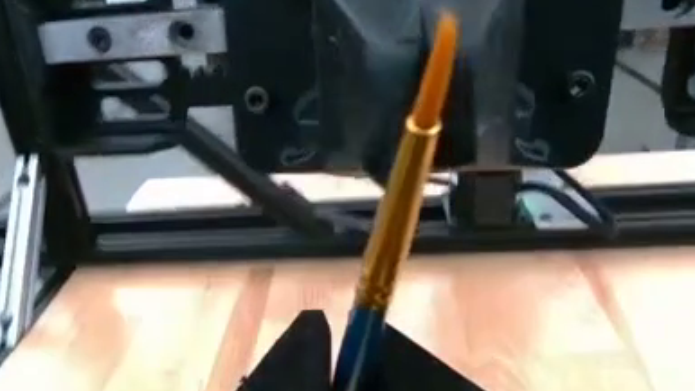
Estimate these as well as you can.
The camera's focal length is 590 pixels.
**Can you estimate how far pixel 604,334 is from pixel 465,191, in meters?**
0.154 m

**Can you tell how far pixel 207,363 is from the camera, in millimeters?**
375 mm

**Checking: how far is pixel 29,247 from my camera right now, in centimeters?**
43.3 cm

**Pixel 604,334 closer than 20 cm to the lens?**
Nope

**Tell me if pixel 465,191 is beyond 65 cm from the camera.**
Nope

